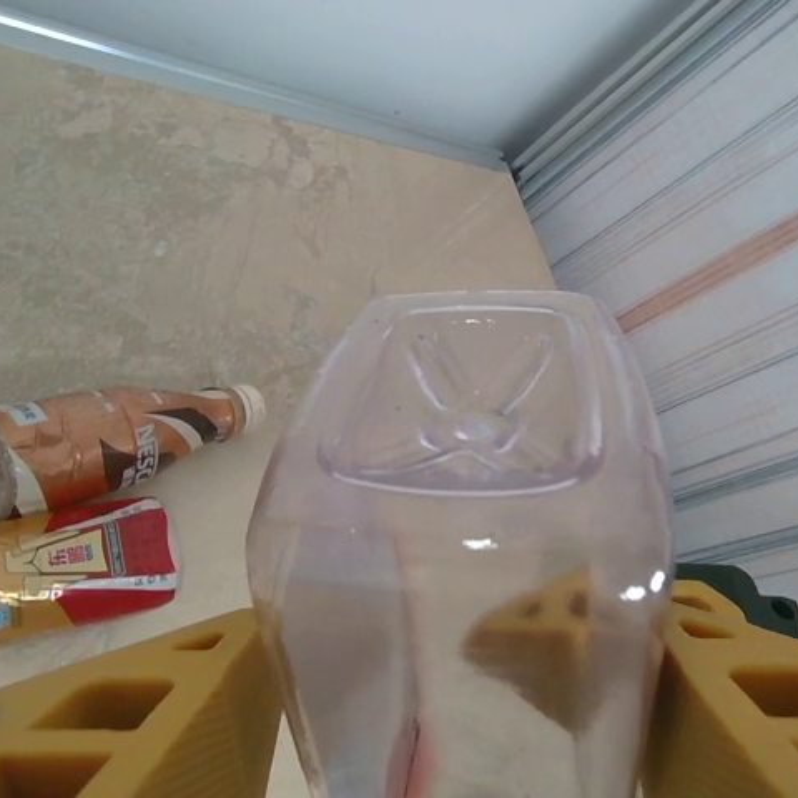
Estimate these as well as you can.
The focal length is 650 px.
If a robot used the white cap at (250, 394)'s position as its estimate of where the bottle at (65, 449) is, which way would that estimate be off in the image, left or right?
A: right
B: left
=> A
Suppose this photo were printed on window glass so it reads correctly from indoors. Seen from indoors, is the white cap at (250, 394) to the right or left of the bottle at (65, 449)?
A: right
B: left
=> A
